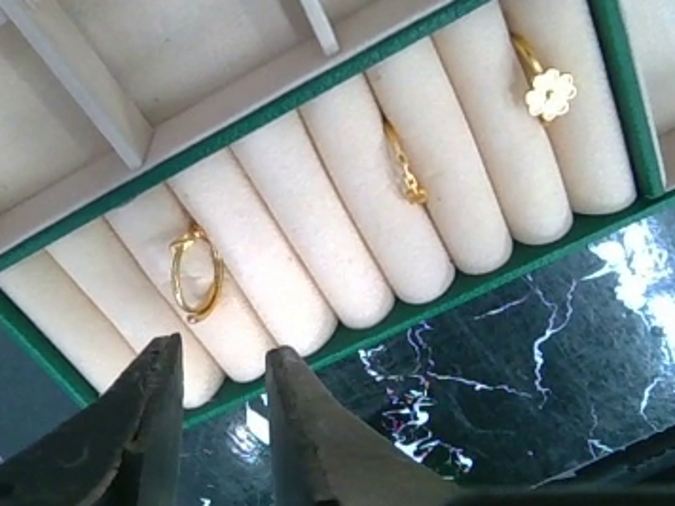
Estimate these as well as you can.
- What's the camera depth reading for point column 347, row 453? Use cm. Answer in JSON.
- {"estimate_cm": 8.5}
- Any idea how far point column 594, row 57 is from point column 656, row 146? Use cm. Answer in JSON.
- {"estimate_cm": 2.8}
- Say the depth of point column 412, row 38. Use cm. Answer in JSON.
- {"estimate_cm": 14.8}
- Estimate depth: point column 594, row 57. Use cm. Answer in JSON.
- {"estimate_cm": 15.8}
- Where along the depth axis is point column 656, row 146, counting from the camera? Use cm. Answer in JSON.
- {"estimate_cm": 17.3}
